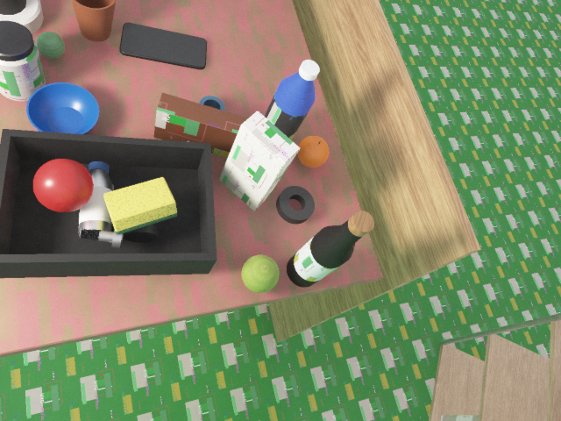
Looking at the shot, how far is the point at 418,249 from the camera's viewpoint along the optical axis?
84.9 cm

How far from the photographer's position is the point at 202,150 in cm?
74.1

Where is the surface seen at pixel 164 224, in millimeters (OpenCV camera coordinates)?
(-190, 22, 742)

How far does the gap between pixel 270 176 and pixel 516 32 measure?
289.4 centimetres

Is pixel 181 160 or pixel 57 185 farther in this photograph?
pixel 181 160

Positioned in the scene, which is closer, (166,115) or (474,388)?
(166,115)

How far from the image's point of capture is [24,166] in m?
0.711

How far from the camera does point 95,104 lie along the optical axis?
29.67 inches

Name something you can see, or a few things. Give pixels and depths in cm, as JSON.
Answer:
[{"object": "bowl", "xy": [62, 109], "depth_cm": 76.6}]

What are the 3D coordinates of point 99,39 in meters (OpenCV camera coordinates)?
(-0.336, -0.317, 0.841)

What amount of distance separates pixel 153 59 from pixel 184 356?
103.4 cm

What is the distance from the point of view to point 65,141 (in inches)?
26.64

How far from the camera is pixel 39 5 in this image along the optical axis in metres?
0.798

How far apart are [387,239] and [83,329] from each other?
59.2 cm

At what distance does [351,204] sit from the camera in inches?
34.41

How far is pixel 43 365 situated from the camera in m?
1.398

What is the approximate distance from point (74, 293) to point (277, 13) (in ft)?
2.391
